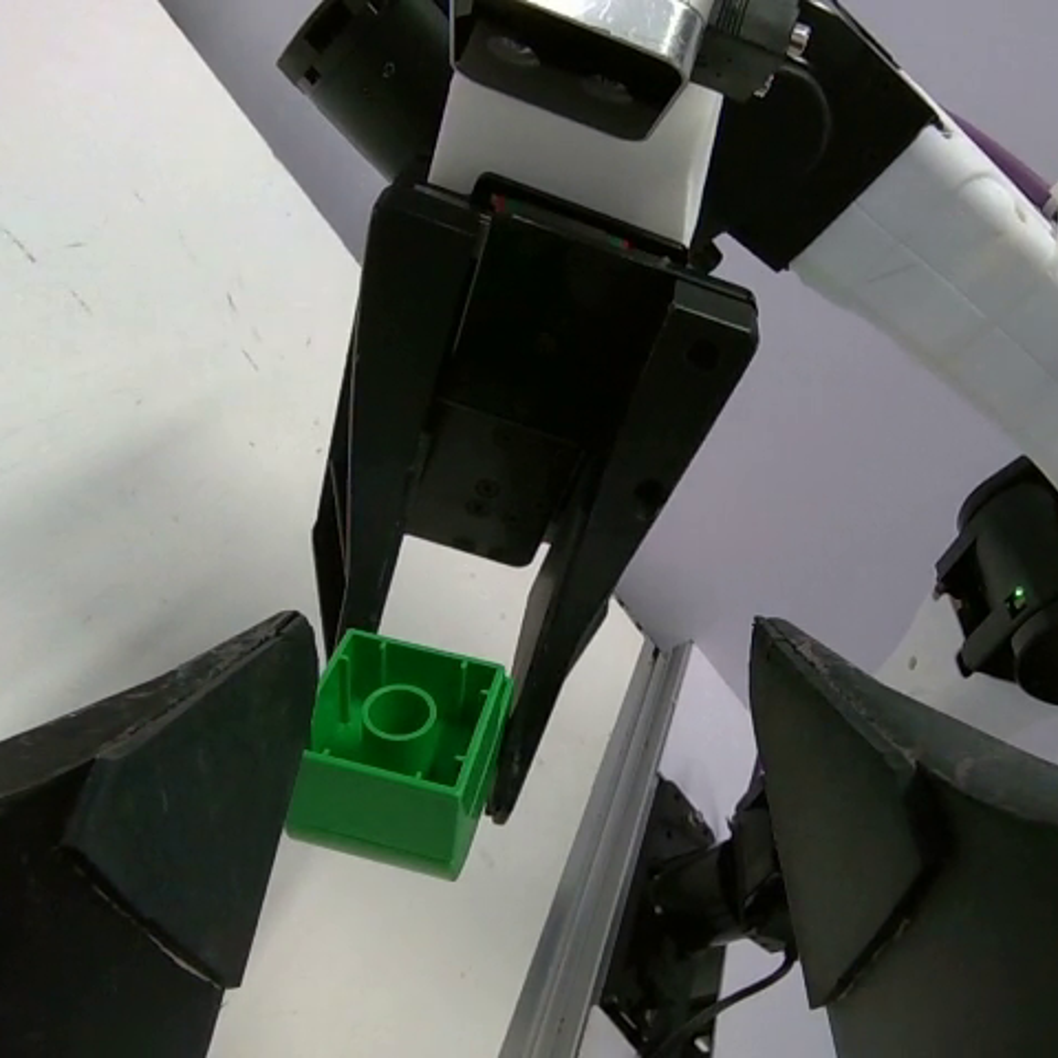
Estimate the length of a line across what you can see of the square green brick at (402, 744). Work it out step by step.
True size ≈ 3.8 cm
Edges: (375, 857), (426, 649)
Size in the image = √((426 − 375)² + (857 − 649)²) = 214 px
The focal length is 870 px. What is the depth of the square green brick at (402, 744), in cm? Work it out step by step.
Depth = focal length × true size / size in the image = 870 × 3.8 / 214 = 15.4 cm
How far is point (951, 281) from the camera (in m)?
0.26
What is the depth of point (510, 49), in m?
0.15
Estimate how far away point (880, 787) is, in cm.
8.5
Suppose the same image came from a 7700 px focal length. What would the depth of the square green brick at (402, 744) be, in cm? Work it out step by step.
Depth = focal length × true size / size in the image = 7700 × 3.8 / 214 = 136.7 cm
